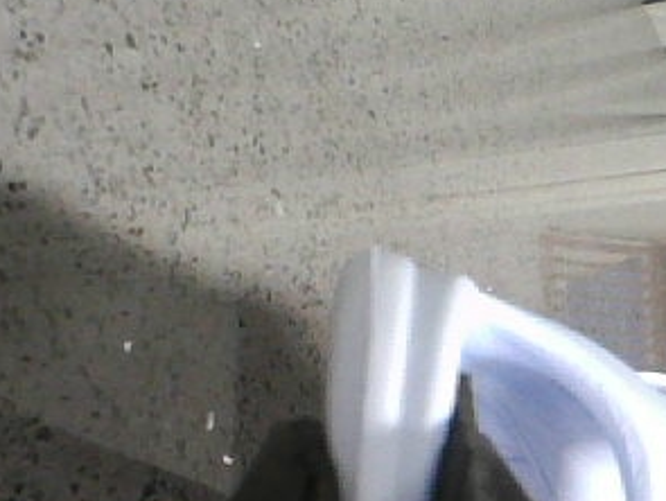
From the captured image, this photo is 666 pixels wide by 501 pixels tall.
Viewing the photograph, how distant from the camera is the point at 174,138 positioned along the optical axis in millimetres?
233

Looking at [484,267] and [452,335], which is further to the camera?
[484,267]

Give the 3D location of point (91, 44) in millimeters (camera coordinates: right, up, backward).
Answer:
(-45, 39, -212)

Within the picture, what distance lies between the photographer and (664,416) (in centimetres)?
16.5

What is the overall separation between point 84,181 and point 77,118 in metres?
0.01

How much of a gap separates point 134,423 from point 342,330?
95 mm

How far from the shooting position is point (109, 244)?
0.692 ft

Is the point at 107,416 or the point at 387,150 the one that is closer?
the point at 107,416

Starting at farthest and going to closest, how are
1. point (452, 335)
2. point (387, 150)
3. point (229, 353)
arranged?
point (387, 150) → point (229, 353) → point (452, 335)

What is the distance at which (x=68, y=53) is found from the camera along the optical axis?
8.09 inches

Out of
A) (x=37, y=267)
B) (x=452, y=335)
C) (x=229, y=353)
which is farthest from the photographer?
(x=229, y=353)

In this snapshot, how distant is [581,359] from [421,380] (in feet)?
0.15

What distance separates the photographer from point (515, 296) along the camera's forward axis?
449 mm

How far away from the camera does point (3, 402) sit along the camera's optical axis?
0.598 ft

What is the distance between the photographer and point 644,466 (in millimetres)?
158

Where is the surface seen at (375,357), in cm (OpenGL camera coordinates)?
(0.5, -1.2, -12.1)

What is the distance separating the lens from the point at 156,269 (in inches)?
8.79

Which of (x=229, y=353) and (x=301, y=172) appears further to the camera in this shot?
(x=301, y=172)

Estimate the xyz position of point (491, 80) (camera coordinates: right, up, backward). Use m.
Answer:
(0.064, 0.069, -0.444)

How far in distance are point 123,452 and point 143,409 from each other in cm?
1.0

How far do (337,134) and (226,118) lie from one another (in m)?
0.06

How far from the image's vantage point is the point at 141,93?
0.736 feet
